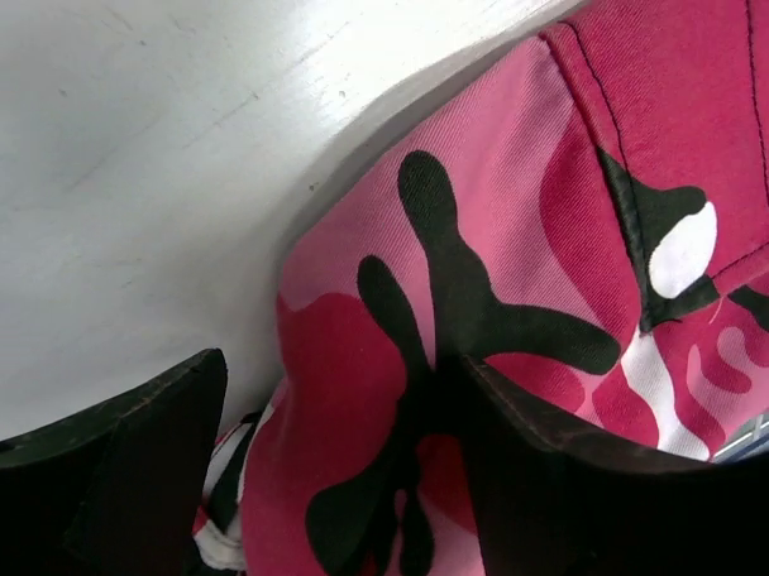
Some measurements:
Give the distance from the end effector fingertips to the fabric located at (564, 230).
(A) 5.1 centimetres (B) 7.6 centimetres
B
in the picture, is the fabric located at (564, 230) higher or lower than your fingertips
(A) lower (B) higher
B
